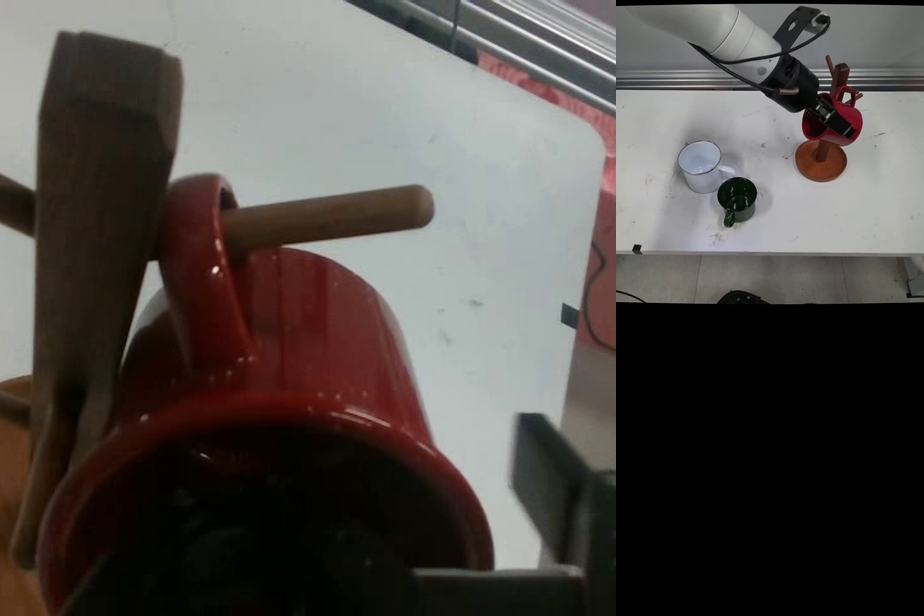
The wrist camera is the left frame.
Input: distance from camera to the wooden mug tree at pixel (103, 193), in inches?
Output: roughly 5.4 in
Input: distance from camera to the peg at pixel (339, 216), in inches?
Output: roughly 5.8 in
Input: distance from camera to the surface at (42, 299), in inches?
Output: roughly 6.4 in
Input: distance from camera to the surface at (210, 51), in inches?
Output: roughly 23.6 in
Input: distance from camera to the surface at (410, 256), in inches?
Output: roughly 22.1 in
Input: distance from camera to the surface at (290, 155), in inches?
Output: roughly 22.6 in
